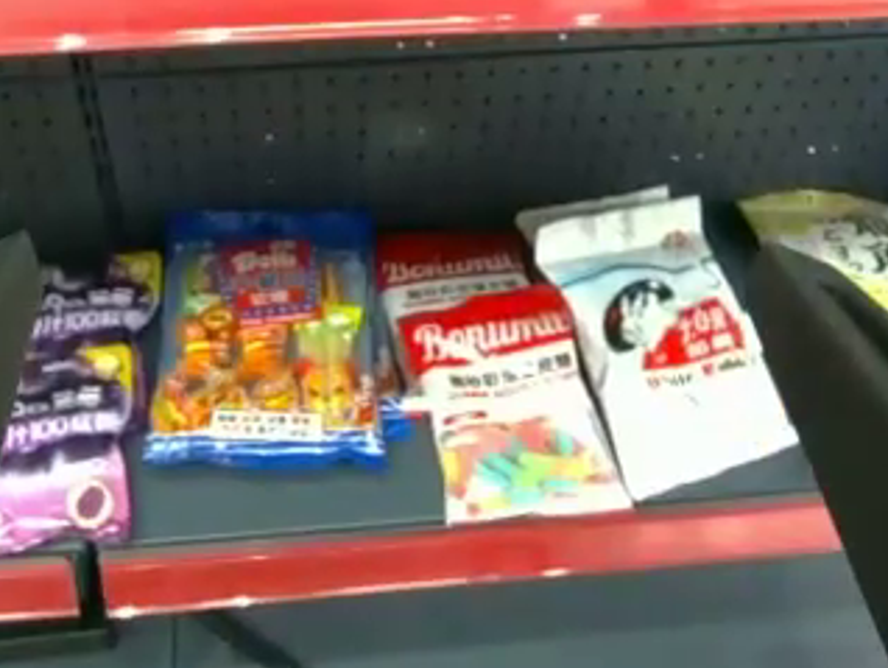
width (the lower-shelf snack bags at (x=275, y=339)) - 155 mm
